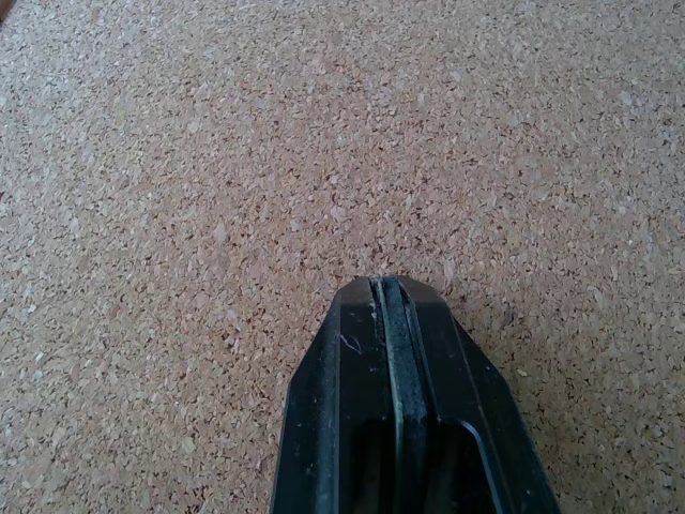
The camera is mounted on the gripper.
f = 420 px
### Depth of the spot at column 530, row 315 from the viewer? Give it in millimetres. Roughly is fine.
101

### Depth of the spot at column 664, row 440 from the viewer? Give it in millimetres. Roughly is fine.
89

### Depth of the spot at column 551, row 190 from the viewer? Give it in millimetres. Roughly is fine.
112

